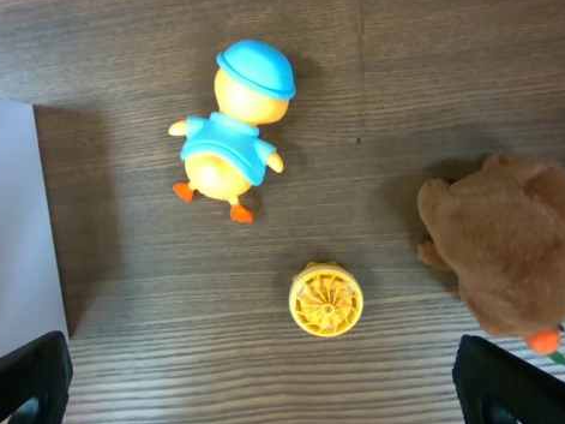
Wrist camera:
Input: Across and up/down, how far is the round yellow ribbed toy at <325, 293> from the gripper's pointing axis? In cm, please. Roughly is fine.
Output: Shift 4 centimeters right and 9 centimeters down.
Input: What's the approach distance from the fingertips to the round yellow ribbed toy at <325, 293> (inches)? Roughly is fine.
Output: Around 6 inches to go.
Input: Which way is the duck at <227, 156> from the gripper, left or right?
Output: It's left for the duck at <227, 156>.
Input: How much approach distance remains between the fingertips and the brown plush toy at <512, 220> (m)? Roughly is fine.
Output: It's 0.11 meters.
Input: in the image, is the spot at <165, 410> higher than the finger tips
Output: No.
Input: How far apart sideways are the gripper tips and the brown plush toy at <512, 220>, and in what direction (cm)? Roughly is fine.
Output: Something like 13 centimeters right.
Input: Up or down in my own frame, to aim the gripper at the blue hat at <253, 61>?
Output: Move the gripper up.
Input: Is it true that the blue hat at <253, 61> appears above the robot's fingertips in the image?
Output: Yes.
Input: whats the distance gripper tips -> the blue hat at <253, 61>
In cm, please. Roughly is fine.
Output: 19 centimeters from the fingertips.
